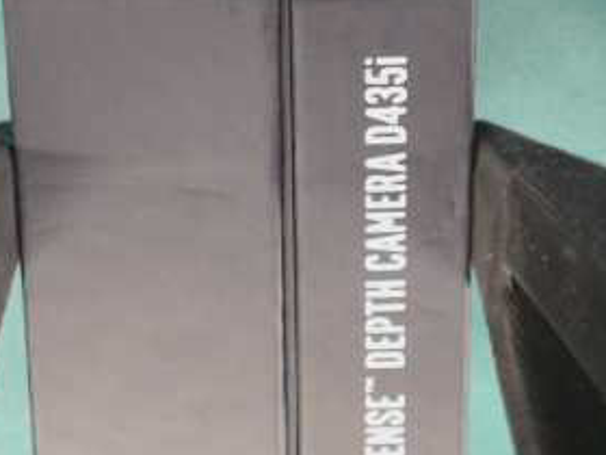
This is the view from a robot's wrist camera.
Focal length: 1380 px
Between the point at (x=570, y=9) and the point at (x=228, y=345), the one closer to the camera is the point at (x=228, y=345).
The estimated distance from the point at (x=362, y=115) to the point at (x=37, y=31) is 37 mm.
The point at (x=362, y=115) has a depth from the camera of 153 mm.
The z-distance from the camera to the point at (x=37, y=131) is 152 mm.
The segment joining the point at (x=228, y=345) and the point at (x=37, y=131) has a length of 33 mm.
